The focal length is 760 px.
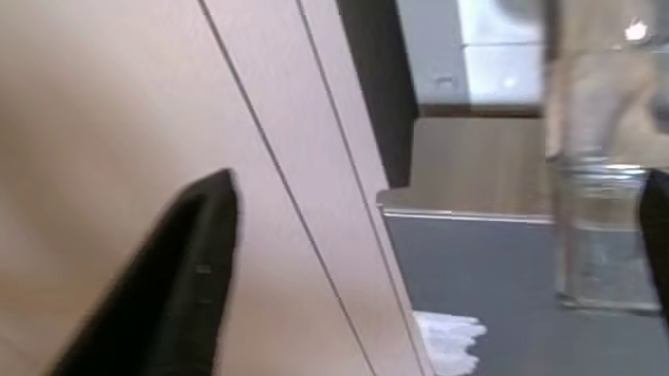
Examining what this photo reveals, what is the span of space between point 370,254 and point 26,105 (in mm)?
244

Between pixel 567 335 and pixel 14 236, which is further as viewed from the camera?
pixel 14 236

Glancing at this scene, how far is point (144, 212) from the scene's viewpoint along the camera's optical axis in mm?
569

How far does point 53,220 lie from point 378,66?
32.0 centimetres

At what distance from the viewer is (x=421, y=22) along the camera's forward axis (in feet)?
1.133

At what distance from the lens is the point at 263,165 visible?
0.489 meters

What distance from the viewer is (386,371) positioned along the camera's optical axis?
0.704 metres

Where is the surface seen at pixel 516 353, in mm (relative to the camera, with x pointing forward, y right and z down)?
(441, 107, 96)

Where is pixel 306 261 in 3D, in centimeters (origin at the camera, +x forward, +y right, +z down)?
(57.5, -2.0, 5.4)

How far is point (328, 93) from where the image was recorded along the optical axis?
423 mm

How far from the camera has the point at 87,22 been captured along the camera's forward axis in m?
0.416

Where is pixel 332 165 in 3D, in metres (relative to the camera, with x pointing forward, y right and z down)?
(0.474, 0.000, -0.015)

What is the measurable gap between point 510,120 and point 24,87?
292 millimetres

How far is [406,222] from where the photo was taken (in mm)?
360

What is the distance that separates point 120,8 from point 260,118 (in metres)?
0.097

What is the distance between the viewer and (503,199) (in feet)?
1.139

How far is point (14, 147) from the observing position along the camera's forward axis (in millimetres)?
537

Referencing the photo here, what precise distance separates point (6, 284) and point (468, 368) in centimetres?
47.2

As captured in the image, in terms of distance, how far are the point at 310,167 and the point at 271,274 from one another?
0.493 feet

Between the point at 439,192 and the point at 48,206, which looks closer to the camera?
the point at 439,192
